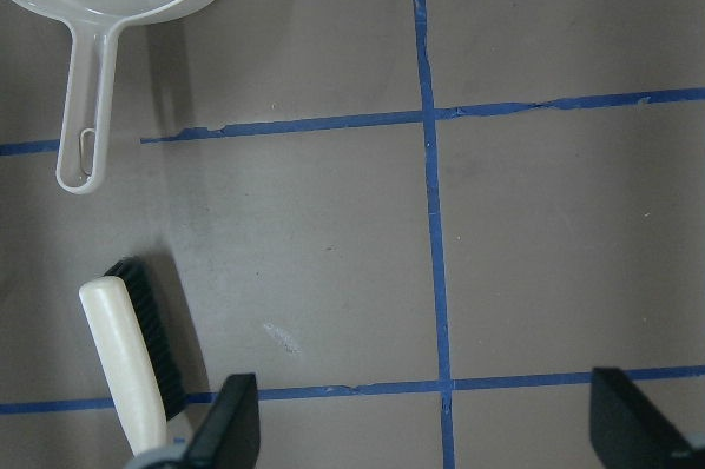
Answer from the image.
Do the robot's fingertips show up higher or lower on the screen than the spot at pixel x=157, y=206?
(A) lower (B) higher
(A)
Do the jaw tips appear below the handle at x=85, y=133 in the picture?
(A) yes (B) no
(A)
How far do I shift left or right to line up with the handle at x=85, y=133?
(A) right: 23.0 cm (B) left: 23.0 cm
(B)
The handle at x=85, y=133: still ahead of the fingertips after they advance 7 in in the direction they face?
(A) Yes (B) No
(A)
